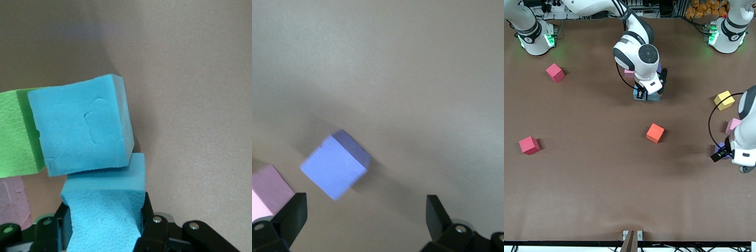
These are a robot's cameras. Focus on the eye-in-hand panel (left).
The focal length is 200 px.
Question: How much distance separates the camera from the placed blue block at pixel [82, 126]?
Options: 36.3 centimetres | 8.2 centimetres | 13.5 centimetres | 22.1 centimetres
Answer: 13.5 centimetres

Question: Q: distance between the placed blue block at pixel [82, 126] and the point at [30, 219]?
Options: 8.6 centimetres | 26.6 centimetres | 4.9 centimetres | 15.1 centimetres
Answer: 15.1 centimetres

Question: i need the depth for the point at [205, 148]
Options: 37.1 centimetres | 18.9 centimetres | 72.9 centimetres | 143.0 centimetres
Answer: 18.9 centimetres

Question: How far away from the viewer does the point at [127, 97] sit?
Options: 84.8 centimetres | 18.8 centimetres | 180.0 centimetres | 39.9 centimetres
Answer: 18.8 centimetres

